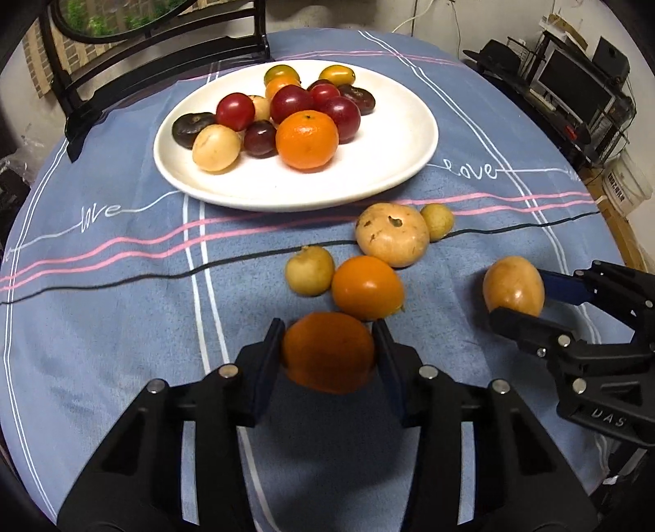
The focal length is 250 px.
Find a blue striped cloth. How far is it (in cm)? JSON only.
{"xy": [123, 291], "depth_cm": 13.6}
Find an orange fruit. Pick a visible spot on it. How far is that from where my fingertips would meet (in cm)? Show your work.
Where the fingertips would meet: pixel (326, 325), depth ~ 13.1 cm
Orange fruit: pixel (367, 287), depth ~ 12.2 cm
Forward = object depth - fingertip depth = 12.2 - 13.1 = -0.9 cm
Right of the fingertips ~ 2.0 cm
Down from the fingertips ~ -2.1 cm
Straight-line distance = sqrt(forward**2 + right**2 + down**2) = sqrt((-0.9)**2 + 2.0**2 + (-2.1)**2) = 3.0 cm
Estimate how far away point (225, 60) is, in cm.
29.6
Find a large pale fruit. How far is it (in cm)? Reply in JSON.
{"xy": [392, 235], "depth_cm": 14.0}
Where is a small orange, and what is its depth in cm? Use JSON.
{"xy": [328, 356], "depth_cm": 9.4}
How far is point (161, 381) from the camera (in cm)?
6.5
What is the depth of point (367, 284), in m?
0.122
